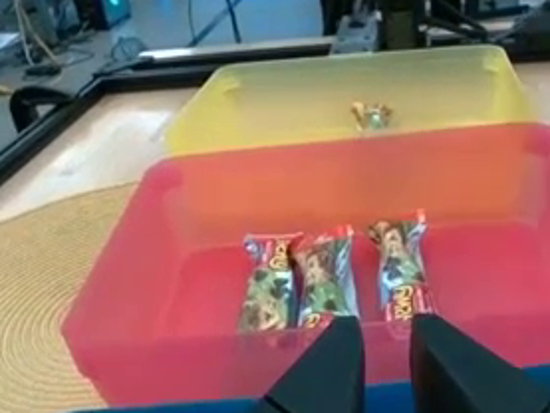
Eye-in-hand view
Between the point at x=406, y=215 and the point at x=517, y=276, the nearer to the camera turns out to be the point at x=517, y=276.
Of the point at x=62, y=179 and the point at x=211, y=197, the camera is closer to the point at x=211, y=197.
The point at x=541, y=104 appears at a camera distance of 60.2 centimeters.
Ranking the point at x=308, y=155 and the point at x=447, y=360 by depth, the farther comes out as the point at x=308, y=155.
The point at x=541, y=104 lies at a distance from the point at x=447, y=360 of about 58.0 centimeters.
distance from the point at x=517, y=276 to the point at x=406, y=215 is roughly 9.0 centimeters
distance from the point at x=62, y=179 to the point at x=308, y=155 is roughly 28.7 centimeters
